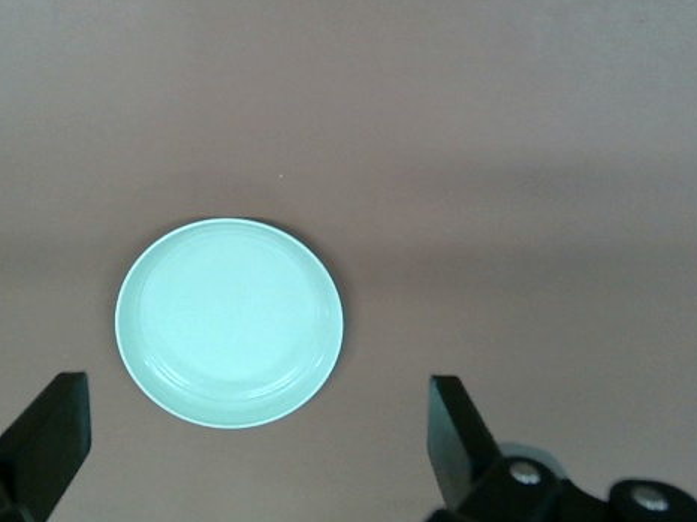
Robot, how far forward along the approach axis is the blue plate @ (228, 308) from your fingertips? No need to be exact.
35cm ahead.
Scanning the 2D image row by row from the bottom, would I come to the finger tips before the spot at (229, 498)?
No.
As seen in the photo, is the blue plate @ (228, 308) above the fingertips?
Yes.
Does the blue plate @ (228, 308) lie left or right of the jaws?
I'd say left.
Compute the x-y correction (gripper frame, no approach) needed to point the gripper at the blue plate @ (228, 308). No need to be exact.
The gripper should go 5cm to the left and 10cm down.
